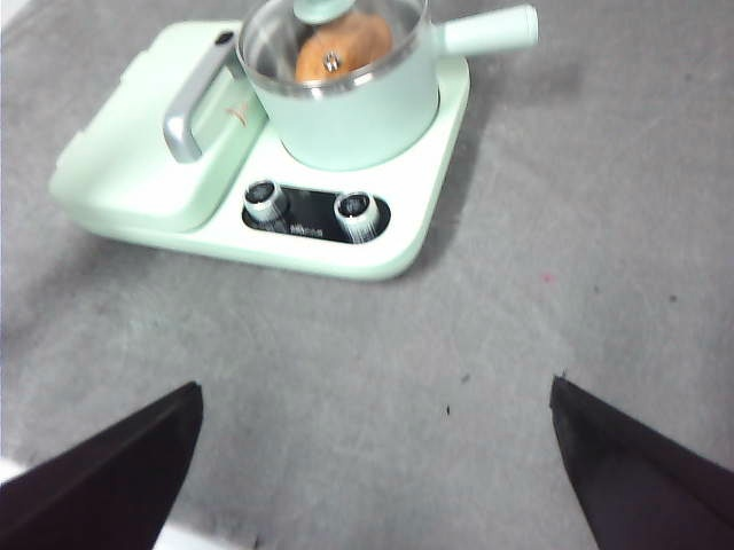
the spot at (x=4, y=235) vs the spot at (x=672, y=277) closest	The spot at (x=672, y=277).
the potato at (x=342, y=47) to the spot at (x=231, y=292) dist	23.4cm.
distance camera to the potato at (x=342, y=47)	40.1cm.
